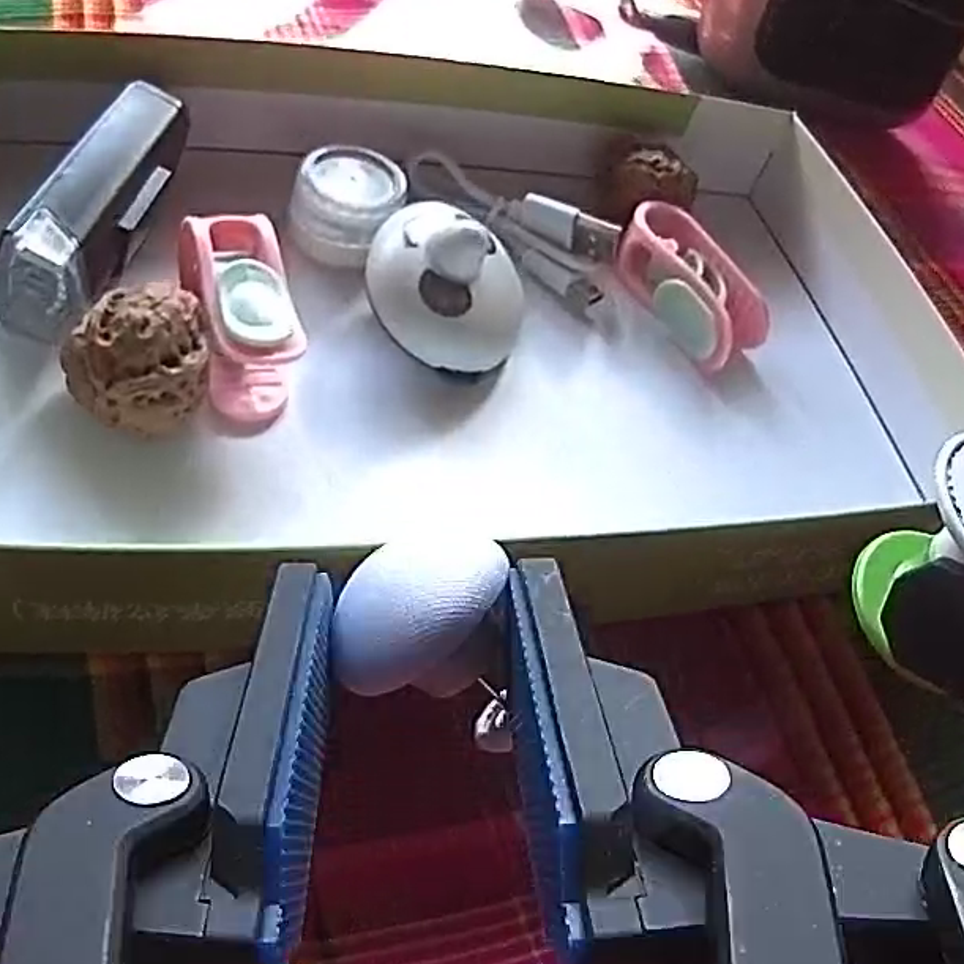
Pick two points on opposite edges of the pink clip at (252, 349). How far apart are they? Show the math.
Physical size ~ 4.8 cm
Edges: (220, 214), (270, 423)
Size in the image = sqrt((270 - 220)**2 + (423 - 214)**2) = 215 px
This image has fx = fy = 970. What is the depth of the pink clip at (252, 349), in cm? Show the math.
Depth = focal length * physical size / size in the image = 970 * 4.8 / 215 = 21.7 cm
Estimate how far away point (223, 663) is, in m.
0.162
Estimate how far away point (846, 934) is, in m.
0.063
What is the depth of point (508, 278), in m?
0.225
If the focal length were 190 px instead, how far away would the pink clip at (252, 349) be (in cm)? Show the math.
Depth = focal length * physical size / size in the image = 190 * 4.8 / 215 = 4.2 cm
